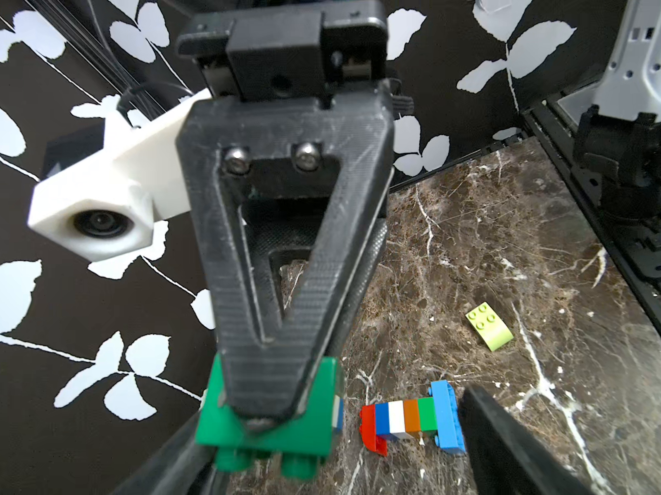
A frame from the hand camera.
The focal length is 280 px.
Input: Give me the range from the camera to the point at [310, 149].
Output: Maybe 7.6 centimeters.
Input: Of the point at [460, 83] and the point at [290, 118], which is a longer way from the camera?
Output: That's the point at [460, 83].
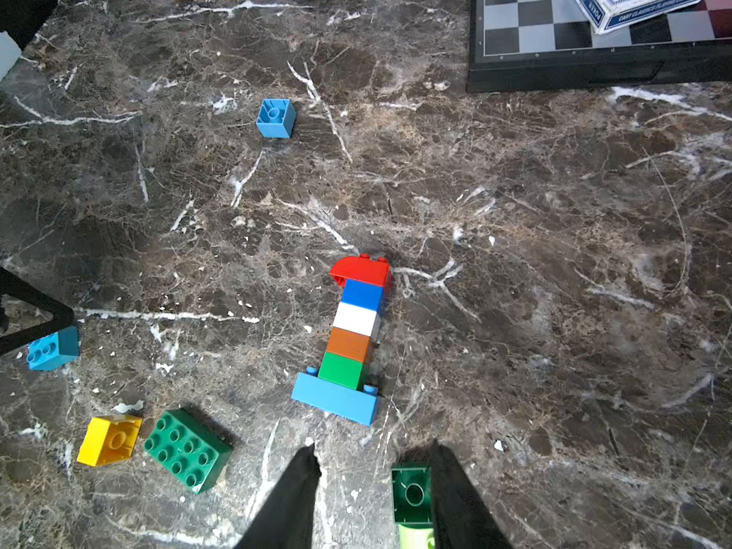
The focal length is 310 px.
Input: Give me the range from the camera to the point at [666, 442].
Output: Maybe 21.2 centimeters.
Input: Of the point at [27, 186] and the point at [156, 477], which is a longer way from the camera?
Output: That's the point at [27, 186].
